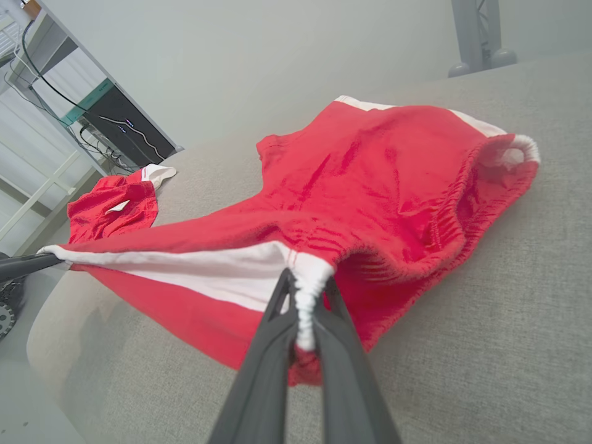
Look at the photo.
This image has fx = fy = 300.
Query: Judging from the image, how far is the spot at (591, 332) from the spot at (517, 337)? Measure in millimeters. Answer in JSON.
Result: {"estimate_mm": 31}
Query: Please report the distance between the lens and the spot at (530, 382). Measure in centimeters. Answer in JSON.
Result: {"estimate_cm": 13.5}
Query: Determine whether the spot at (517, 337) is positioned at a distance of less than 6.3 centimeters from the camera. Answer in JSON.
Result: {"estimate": false}
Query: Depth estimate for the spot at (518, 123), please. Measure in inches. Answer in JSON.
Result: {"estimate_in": 9.6}
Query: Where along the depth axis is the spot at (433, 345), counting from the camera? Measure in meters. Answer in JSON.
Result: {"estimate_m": 0.166}
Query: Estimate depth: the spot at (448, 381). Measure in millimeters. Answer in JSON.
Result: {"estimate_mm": 152}
